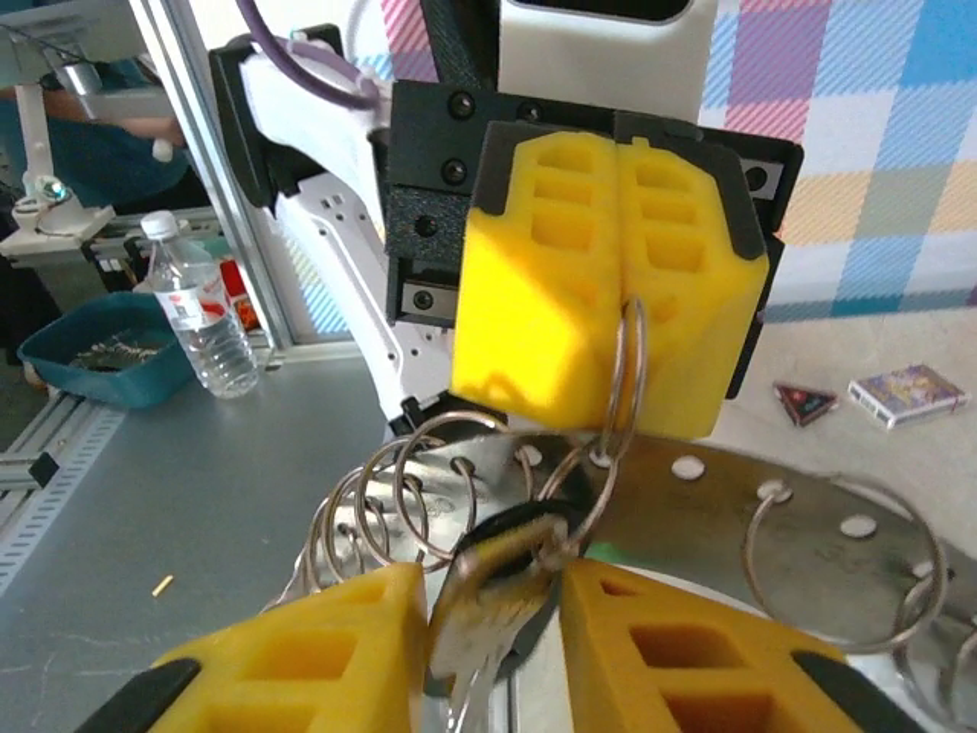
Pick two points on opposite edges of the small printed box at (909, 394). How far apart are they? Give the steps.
True span ≈ 9.3 cm
Edge pixels: (863, 406), (953, 383)
Span in pixels = √((953 - 863)² + (406 - 383)²) = 93 px
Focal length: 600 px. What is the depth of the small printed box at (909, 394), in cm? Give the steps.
Distance from the camera = focal length × true span / span in pixels = 600 × 9.3 / 93 = 60.0 cm
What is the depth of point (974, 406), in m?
0.596
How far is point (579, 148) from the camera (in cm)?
11.4
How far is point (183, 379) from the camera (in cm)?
74.0
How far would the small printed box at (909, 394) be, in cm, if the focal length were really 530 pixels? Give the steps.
Distance from the camera = focal length × true span / span in pixels = 530 × 9.3 / 93 = 53.0 cm
